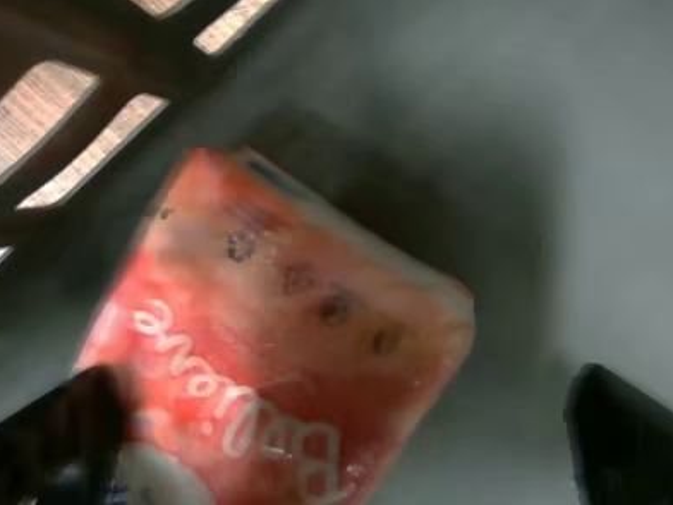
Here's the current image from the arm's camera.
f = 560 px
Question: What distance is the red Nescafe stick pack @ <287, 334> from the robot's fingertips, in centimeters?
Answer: around 2 centimeters

